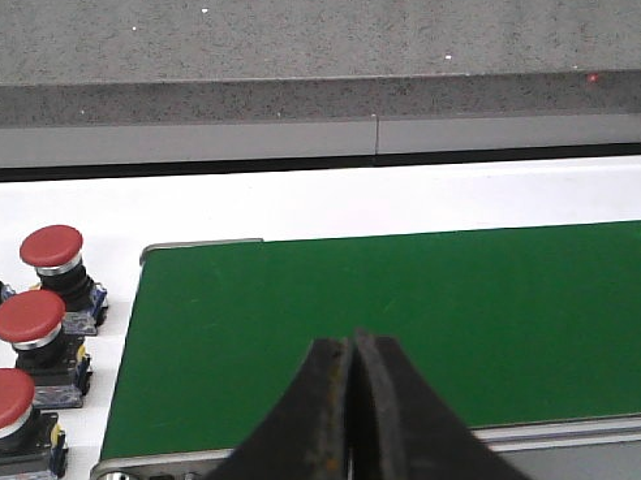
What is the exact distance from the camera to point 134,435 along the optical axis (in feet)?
1.05

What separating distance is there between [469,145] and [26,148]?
405 millimetres

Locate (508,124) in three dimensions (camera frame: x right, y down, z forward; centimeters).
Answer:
(17.6, -10.8, 58.9)

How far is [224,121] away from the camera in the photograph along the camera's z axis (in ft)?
1.88

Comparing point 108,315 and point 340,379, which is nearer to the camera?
point 340,379

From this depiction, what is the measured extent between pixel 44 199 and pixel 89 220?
55mm

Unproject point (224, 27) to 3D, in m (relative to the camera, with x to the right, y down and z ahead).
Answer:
(-0.092, -0.205, 0.621)

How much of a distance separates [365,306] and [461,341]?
6.0 centimetres

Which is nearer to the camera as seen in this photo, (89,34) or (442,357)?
(442,357)

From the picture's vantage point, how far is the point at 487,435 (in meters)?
0.32

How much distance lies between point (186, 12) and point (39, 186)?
0.22 meters

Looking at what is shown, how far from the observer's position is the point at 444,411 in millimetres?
86

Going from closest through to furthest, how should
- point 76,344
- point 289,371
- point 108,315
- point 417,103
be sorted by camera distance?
point 289,371 < point 76,344 < point 108,315 < point 417,103

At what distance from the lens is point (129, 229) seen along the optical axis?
0.55 metres

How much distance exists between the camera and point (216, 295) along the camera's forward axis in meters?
0.39

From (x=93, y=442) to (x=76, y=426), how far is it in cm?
1.8

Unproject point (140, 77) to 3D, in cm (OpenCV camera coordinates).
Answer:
(-15.1, -13.7, 54.4)

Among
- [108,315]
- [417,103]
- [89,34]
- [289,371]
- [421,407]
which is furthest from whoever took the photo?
[89,34]

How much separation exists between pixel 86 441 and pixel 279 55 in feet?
1.16

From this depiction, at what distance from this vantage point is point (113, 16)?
2.111 feet

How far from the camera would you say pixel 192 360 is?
352mm

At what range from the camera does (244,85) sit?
544 millimetres
